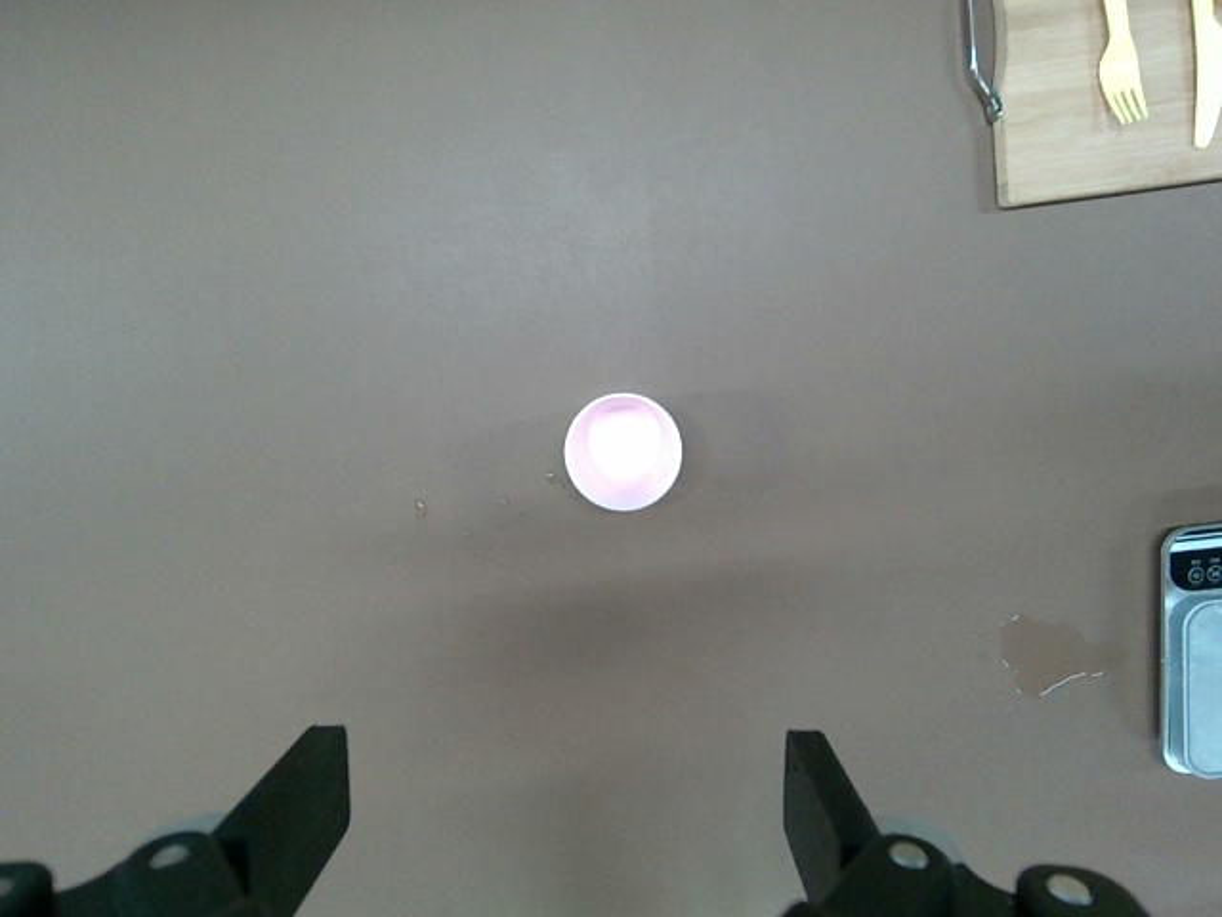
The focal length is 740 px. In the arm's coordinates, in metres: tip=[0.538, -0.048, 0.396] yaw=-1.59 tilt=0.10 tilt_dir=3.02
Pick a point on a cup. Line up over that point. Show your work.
Cup: at (623, 451)
Spot straight below the gripper: (608, 451)
Gap right in the image ≈ 0.011 m
Gap up in the image ≈ -0.001 m
Image right, in the arm's axes = (cos(yaw), sin(yaw)) = (cos(-1.59), sin(-1.59)) = (-0.019, -1.000)
Image up, in the arm's axes = (-sin(yaw), cos(yaw)) = (1.000, -0.019)
Move = gap right × image right + gap up × image up = 0.011 × (-0.019, -1.000) + (-0.001) × (1.000, -0.019) = (-0.001, -0.011) m
Target = tip + move = (0.538, -0.048) + (-0.001, -0.011) = (0.537, -0.059) m
Distance to move = √((-0.001)² + (-0.011)²) = 0.011 m
Already lined up (within 0.02 m)? 0.011 < 0.02, so yes
